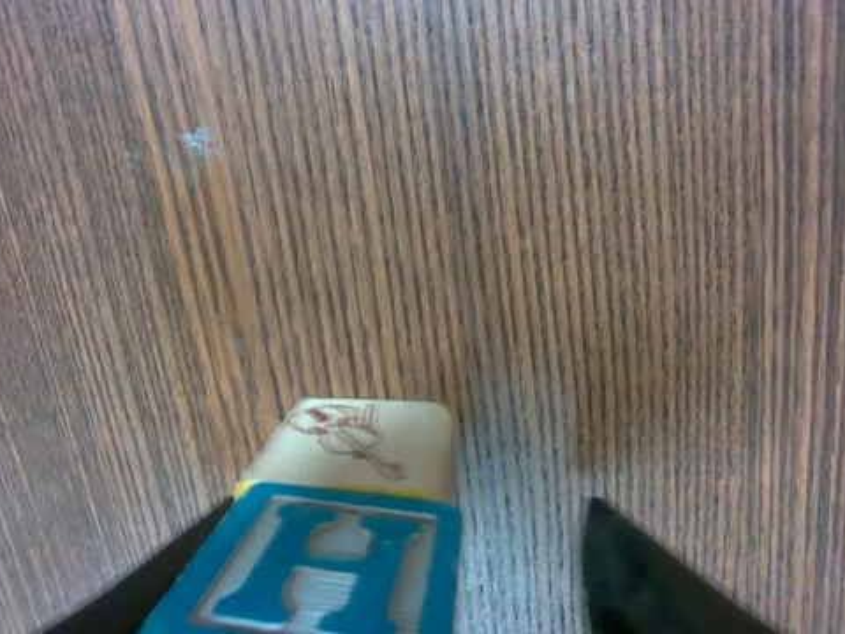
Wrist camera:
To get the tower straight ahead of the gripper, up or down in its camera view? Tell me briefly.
It's up.
